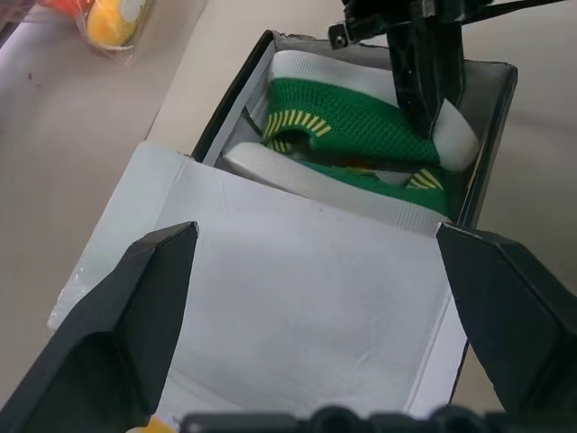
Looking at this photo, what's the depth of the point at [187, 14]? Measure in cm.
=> Its depth is about 37.9 cm.
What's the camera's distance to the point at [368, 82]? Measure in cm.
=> It's about 21.3 cm away.
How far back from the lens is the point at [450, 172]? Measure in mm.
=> About 203 mm.
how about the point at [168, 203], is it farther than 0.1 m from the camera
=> yes
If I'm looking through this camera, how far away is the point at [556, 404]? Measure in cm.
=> Estimated at 6.2 cm.
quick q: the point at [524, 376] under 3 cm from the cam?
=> no
